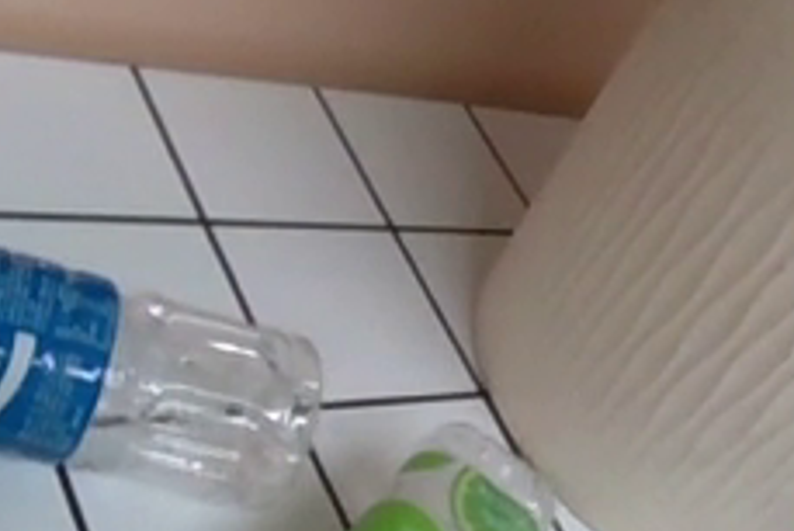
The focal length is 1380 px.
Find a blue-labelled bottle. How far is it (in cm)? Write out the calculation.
Position in the image: (8, 352)
Edges: (33, 456), (76, 273)
Span in the image = √((76 − 33)² + (456 − 273)²) = 188 px
Physical span ≈ 5.9 cm
Distance = focal length × physical span / span in the image = 1380 × 5.9 / 188 = 43.3 cm
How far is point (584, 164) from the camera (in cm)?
57.0
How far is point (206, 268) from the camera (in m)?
0.566
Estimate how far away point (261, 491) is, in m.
0.483
